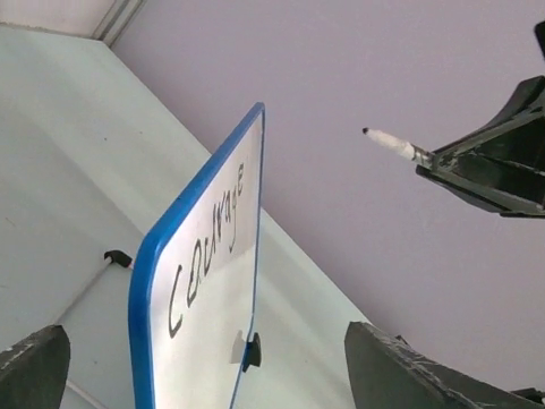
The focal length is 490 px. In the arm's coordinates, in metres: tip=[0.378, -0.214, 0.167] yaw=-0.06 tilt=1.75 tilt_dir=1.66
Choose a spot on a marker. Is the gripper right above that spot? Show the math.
Marker: at (410, 152)
Where the gripper would land: (165, 371)
Offset right in the picture ≈ 0.117 m
Offset up in the picture ≈ 0.195 m
Picture right, in the arm's axes = (cos(yaw), sin(yaw)) = (cos(-0.06), sin(-0.06)) = (0.998, -0.060)
Picture up, in the arm's axes = (-sin(yaw), cos(yaw)) = (0.060, 0.998)
Move = offset right × picture right + offset up × picture up = 0.117 × (0.998, -0.060) + 0.195 × (0.060, 0.998) = (0.128, 0.188) m
New position = tip + move = (0.378, -0.214) + (0.128, 0.188) = (0.506, -0.026) m
Distance to move = √(0.128² + 0.188²) = 0.227 m
Lined up (within 0.02 m)? 0.227 ≥ 0.02, so no
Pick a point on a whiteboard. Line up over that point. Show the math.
Whiteboard: at (196, 261)
Where the gripper would land: (165, 371)
Offset right in the picture ≈ 0.004 m
Offset up in the picture ≈ 0.054 m
Picture right, in the arm's axes = (cos(yaw), sin(yaw)) = (cos(-0.06), sin(-0.06)) = (0.998, -0.060)
Picture up, in the arm's axes = (-sin(yaw), cos(yaw)) = (0.060, 0.998)
Move = offset right × picture right + offset up × picture up = 0.004 × (0.998, -0.060) + 0.054 × (0.060, 0.998) = (0.007, 0.054) m
New position = tip + move = (0.378, -0.214) + (0.007, 0.054) = (0.385, -0.160) m
Distance to move = √(0.007² + 0.054²) = 0.054 m
Lined up before the move (within 0.02 m)? 0.054 ≥ 0.02, so no
